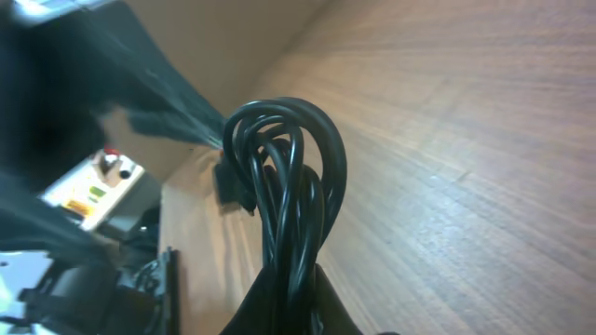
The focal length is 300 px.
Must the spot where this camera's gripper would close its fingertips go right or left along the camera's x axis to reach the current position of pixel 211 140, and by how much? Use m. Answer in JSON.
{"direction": "left", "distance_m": 0.035}

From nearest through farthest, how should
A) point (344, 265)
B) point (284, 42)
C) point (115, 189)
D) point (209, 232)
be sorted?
point (344, 265) → point (209, 232) → point (284, 42) → point (115, 189)

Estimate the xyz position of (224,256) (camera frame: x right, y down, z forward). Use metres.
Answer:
(-0.101, 0.129, 0.433)

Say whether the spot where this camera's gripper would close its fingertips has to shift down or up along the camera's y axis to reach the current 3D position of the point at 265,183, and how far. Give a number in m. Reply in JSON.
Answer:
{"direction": "up", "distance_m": 0.029}

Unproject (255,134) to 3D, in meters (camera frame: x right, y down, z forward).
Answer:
(-0.014, -0.011, 0.107)

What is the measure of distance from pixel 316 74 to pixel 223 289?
1.374 ft

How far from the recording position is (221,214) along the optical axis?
0.52 m

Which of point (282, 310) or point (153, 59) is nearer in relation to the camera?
point (282, 310)

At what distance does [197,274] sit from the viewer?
1.491 feet

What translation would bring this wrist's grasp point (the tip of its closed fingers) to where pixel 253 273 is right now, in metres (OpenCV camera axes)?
(-0.050, 0.095, 0.271)

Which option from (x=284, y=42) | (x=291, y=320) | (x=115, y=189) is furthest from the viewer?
(x=115, y=189)

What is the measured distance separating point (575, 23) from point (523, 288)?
245 mm

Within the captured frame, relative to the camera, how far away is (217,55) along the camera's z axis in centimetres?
81.5

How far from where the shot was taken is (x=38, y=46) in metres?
0.12

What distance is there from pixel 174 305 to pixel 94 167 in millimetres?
1927

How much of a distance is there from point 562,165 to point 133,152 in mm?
904

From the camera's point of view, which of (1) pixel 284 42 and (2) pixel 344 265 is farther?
(1) pixel 284 42

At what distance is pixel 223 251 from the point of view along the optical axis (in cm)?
44.1

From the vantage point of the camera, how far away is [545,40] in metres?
0.28

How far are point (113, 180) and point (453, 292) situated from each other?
7.102 feet

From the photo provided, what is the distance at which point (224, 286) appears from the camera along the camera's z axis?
390 mm

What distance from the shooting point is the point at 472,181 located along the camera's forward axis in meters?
0.24

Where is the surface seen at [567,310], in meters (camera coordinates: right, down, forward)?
(0.149, 0.079, 0.164)

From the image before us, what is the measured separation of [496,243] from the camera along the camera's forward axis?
206 mm

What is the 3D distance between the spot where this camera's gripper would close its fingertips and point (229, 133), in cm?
5.5

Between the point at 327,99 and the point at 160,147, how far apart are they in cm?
56.8

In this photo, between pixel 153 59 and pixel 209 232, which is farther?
pixel 209 232
